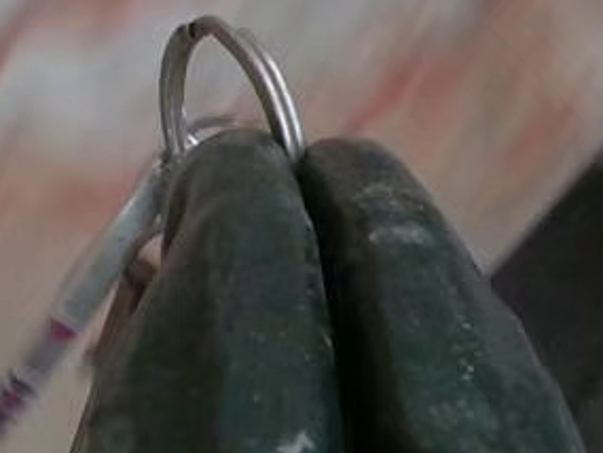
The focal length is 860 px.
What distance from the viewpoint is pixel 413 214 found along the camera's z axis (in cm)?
7.4

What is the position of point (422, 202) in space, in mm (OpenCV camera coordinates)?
(11, -2, 78)

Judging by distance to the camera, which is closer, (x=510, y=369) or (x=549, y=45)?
(x=510, y=369)

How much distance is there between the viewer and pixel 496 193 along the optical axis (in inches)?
20.92

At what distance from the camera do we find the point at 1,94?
0.266 m

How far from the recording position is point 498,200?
1.819 ft

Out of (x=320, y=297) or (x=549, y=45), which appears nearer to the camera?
(x=320, y=297)

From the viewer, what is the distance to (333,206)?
77 mm

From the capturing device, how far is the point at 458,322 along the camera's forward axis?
0.209 feet

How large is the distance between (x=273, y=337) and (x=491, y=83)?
356 mm

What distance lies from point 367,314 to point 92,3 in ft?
0.709

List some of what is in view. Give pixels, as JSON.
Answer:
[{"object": "keys", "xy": [113, 257]}]

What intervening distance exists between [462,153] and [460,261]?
0.374m

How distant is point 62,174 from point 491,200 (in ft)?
1.023

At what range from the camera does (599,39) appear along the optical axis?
412 millimetres

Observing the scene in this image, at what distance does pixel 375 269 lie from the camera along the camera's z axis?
0.067m

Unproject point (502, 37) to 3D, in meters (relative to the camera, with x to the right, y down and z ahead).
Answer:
(0.087, -0.083, 0.373)
